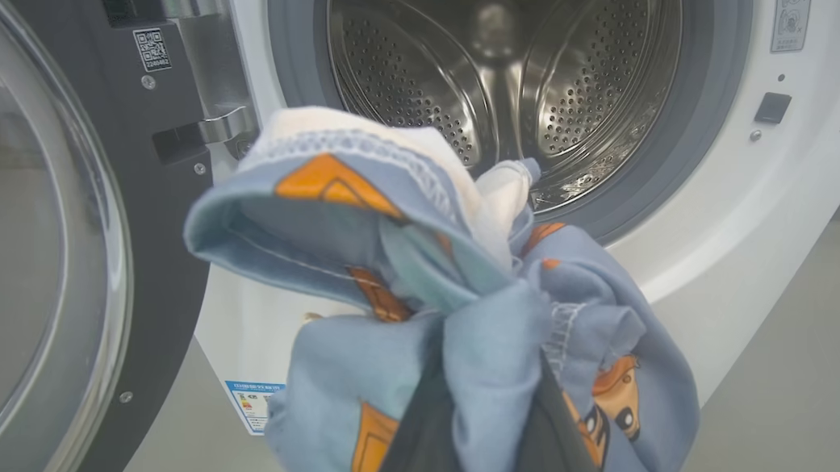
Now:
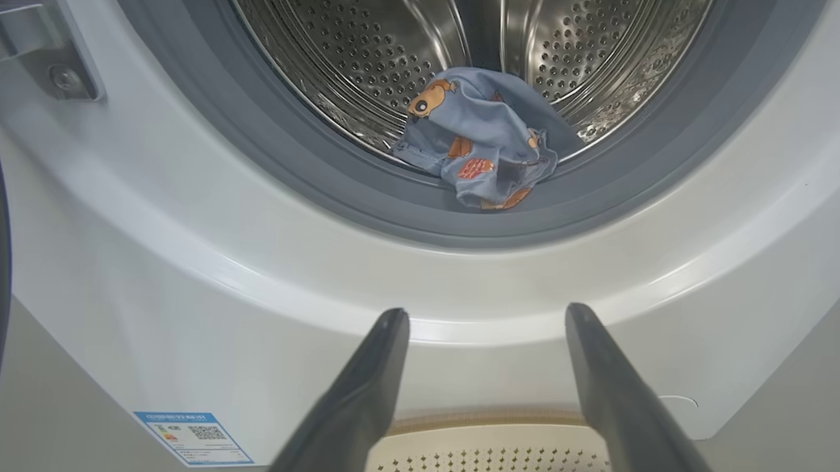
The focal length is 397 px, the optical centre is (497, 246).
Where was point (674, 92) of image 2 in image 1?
[634, 165]
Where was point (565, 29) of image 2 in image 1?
[569, 98]
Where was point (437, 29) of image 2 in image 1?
[465, 93]
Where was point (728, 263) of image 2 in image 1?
[675, 284]
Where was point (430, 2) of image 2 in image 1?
[462, 75]
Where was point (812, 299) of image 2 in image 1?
[744, 315]
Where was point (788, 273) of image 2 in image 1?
[722, 293]
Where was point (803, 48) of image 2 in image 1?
[714, 143]
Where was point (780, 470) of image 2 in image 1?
[739, 468]
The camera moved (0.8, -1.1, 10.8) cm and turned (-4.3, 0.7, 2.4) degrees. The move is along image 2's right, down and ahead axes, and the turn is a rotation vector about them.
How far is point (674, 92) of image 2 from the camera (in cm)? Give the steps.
Match in image 1: (634, 165)
Lens distortion: small
With the camera's turn undone = (634, 165) rotated by (4.3, -0.7, -2.4) degrees = (627, 128)
Parallax in x = 627 - 674 = -47 px
Pixels from centre = 627 - 497 = 130 px
Depth = (focal length * move right - pixels from centre * move ahead) / parallax = (397 * 0.8 - 130 * 10.8) / (-47) = (317.6 - 1404) / (-47) = -1086.4 / (-47) = 23.1 cm
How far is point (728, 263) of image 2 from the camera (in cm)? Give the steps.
Match in image 1: (675, 284)
Lens distortion: small
With the camera's turn undone = (675, 284) rotated by (4.3, -0.7, -2.4) degrees = (669, 247)
Parallax in x = 669 - 728 = -59 px
Pixels from centre = 669 - 497 = 172 px
Depth = (focal length * move right - pixels from centre * move ahead) / parallax = (397 * 0.8 - 172 * 10.8) / (-59) = (317.6 - 1857.6) / (-59) = -1540 / (-59) = 26.1 cm
